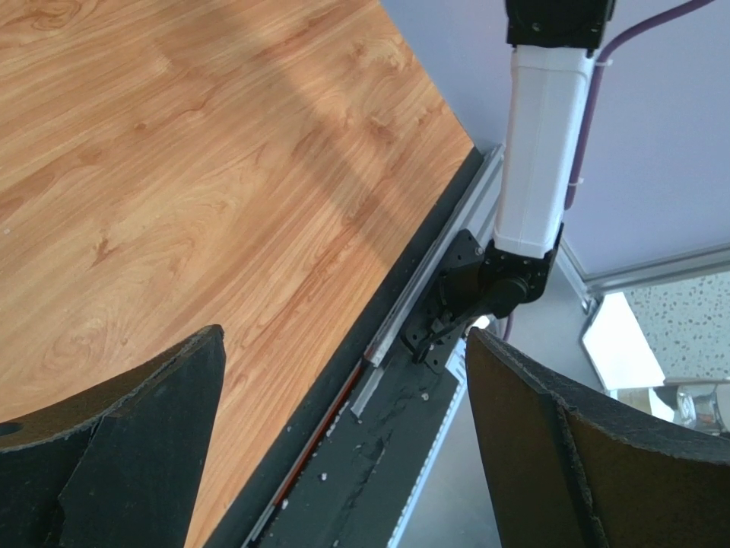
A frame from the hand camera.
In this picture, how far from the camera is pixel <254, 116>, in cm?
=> about 47.5 cm
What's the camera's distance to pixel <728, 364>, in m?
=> about 2.306 m
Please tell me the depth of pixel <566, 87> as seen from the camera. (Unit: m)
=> about 0.361 m
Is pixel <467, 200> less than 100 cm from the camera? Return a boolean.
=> true
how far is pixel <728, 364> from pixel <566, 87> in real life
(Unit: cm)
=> about 253.0 cm
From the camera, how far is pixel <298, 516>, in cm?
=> about 40.5 cm
